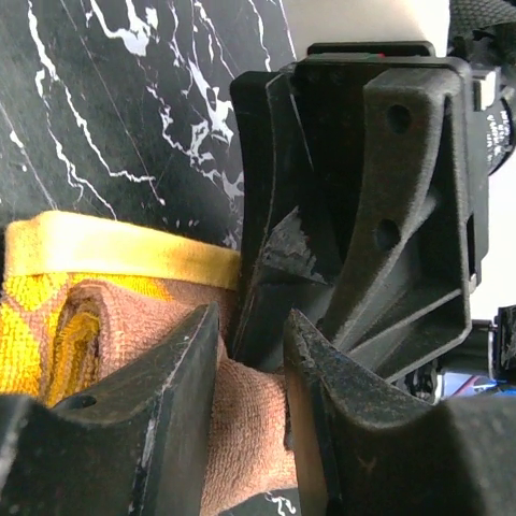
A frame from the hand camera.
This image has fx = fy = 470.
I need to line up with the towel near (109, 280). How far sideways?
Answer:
For the towel near (109, 280): 4.2 cm left.
